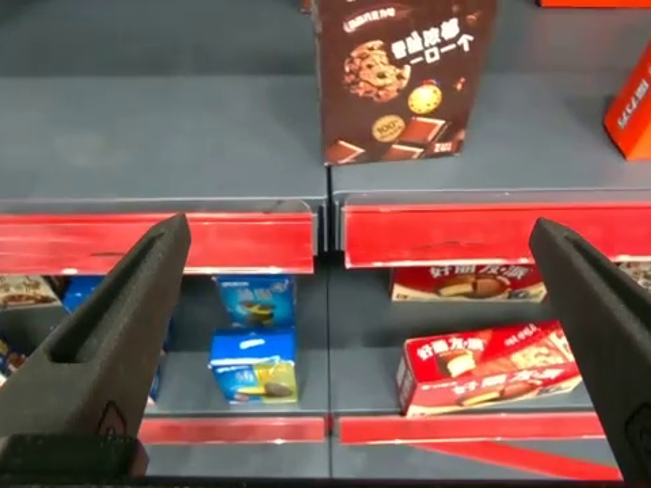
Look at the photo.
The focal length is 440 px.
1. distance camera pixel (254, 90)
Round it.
around 13 in
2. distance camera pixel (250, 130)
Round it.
around 12 in
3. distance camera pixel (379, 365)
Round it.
around 24 in
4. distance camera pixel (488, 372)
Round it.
around 20 in
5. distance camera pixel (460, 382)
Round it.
around 20 in
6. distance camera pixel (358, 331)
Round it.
around 26 in
